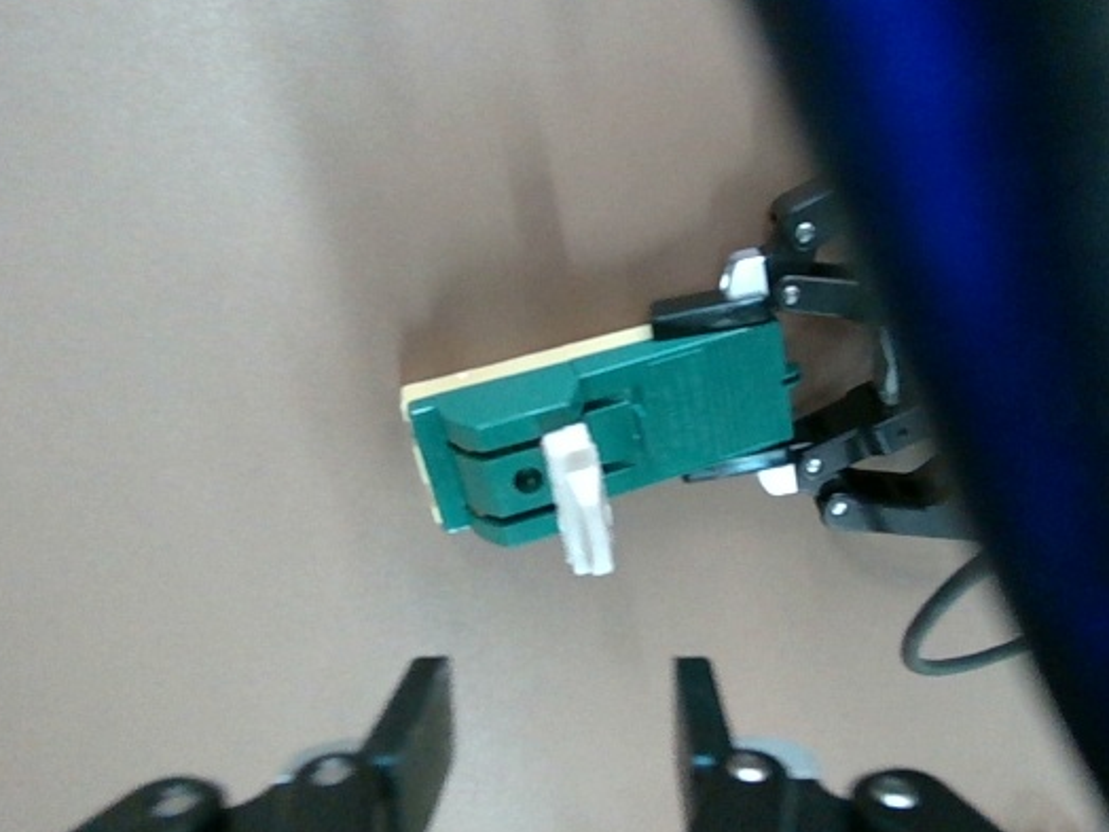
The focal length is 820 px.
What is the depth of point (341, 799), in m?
0.111
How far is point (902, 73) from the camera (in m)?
0.201
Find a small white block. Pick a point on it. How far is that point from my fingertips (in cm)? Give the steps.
Where the fingertips would meet: pixel (560, 710), depth: about 16.4 cm
Small white block: pixel (570, 449), depth: about 21.0 cm
Ahead = object depth - fingertip depth = 21.0 - 16.4 = 4.6 cm
Right of the fingertips: about -0.1 cm
Down from the fingertips: about -5.0 cm
Total distance = sqrt(ahead^2 + right^2 + down^2) = sqrt(4.6^2 + (-0.1)^2 + (-5.0)^2) = 6.8 cm
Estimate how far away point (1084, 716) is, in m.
0.222
